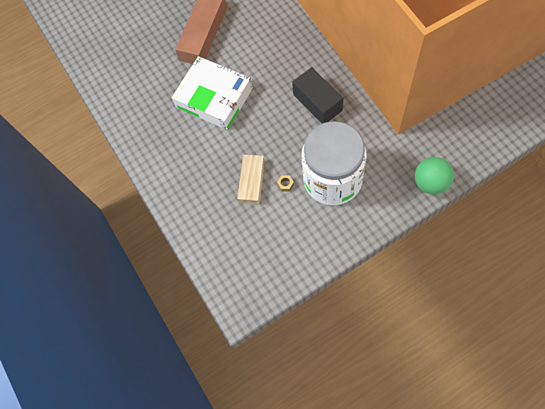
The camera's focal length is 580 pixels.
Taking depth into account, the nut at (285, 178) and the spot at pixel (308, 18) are two hundred sixty-five millimetres apart.
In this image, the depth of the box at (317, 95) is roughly seven hundred eighty-four millimetres.
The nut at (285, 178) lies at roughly seven hundred seventy-eight millimetres from the camera.
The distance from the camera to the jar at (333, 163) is six hundred eighty-one millimetres.
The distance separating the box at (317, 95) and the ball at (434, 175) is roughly one hundred eighty-nine millimetres.
